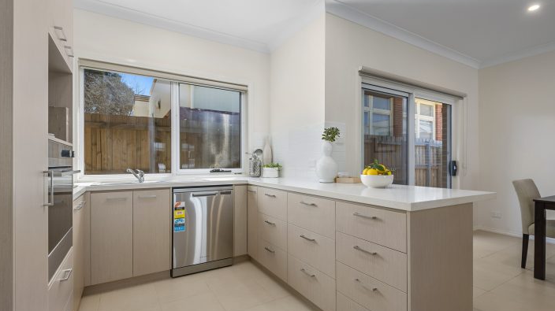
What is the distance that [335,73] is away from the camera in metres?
2.73

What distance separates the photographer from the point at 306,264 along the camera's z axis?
2.00 meters

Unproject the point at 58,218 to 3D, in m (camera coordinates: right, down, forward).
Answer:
(-1.07, 0.31, 1.33)

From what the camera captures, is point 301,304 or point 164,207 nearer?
point 301,304

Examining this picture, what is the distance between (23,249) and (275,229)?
1.79m

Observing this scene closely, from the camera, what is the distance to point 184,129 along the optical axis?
323 cm

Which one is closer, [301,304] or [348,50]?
[301,304]

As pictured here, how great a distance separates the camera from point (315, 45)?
2.78 m

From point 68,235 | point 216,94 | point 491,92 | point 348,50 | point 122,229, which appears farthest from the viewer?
point 491,92

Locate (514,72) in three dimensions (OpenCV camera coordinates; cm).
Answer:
(350, -123, 391)

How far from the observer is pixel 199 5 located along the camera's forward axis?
269 cm

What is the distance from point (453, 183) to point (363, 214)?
11.1 ft

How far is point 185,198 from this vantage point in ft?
8.39

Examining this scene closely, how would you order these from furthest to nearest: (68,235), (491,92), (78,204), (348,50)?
(491,92) → (348,50) → (78,204) → (68,235)

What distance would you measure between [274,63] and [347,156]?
1.63m

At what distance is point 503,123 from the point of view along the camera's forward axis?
4.00 meters

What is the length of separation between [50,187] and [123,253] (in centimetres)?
136

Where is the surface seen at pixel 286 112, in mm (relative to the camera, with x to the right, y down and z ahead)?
(113, -520, 3275)

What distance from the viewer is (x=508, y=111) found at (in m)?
3.96

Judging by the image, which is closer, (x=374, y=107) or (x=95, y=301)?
(x=95, y=301)

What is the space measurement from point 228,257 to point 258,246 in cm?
36

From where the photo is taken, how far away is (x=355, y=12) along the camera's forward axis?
9.18 feet

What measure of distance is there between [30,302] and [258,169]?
2.53 m
